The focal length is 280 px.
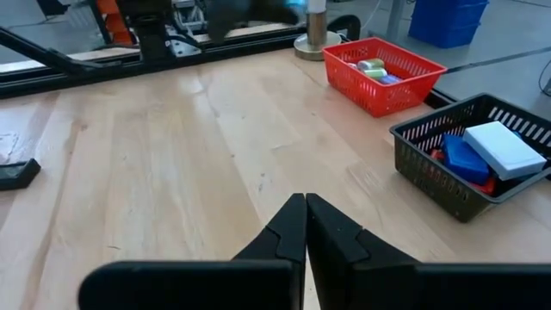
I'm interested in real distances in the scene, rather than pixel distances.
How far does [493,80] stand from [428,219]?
8.548 feet

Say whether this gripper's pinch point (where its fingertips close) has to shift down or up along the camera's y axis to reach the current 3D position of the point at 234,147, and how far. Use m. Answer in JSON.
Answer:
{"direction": "up", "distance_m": 0.029}

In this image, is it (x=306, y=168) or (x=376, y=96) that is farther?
(x=376, y=96)

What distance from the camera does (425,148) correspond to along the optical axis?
0.319 m

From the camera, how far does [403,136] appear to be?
0.293 metres

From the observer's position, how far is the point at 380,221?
0.859 feet

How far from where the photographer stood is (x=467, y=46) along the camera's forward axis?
9.065 ft

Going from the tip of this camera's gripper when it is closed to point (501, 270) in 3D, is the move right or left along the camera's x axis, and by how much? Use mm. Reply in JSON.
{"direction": "right", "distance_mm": 17}

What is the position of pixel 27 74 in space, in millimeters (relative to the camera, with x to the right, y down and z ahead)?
(-447, -147, 494)

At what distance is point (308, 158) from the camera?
0.334 meters

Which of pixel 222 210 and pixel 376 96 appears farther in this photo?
pixel 376 96

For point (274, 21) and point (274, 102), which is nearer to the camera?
point (274, 21)

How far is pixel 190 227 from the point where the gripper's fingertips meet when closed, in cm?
18.5

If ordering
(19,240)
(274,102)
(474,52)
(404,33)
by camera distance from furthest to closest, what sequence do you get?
(404,33) → (474,52) → (274,102) → (19,240)

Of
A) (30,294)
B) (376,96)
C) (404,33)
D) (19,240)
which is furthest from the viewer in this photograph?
(404,33)

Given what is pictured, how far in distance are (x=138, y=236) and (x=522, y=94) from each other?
105.60 inches

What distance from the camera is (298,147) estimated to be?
348 mm

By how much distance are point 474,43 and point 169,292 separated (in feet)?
11.848

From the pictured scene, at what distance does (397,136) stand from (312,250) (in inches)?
8.72

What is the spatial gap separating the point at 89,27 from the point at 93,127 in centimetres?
239.9

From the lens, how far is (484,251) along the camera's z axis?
0.771 ft

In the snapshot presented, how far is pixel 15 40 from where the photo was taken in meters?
0.438

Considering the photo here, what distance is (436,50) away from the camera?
2.702m

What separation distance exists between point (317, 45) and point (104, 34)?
230.2 centimetres

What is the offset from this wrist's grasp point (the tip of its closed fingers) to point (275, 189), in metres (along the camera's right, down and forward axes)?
(-0.011, 0.017, 0.187)

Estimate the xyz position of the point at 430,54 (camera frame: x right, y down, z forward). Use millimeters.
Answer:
(1461, -969, 2638)

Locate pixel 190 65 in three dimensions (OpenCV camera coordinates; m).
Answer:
(-0.171, -0.180, 0.553)
